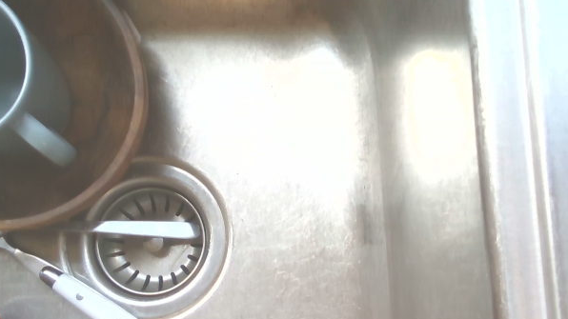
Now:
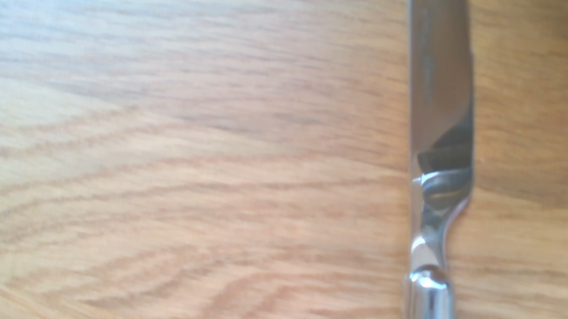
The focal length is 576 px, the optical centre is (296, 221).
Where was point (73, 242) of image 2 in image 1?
out of view
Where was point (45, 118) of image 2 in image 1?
out of view
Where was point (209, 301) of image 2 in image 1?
out of view
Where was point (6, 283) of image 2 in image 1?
out of view
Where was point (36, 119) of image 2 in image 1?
out of view
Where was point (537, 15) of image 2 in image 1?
out of view
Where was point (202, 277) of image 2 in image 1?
out of view
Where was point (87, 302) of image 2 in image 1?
out of view
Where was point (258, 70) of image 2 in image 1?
out of view
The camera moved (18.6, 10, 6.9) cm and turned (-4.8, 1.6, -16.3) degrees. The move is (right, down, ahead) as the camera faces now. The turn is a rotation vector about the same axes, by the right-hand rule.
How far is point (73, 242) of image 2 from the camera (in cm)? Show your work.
Match in image 1: out of view, so can't triangulate
Depth by eye ≈ 15.2 cm
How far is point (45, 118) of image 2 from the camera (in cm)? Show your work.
Match in image 1: out of view, so can't triangulate
Depth by eye ≈ 15.2 cm
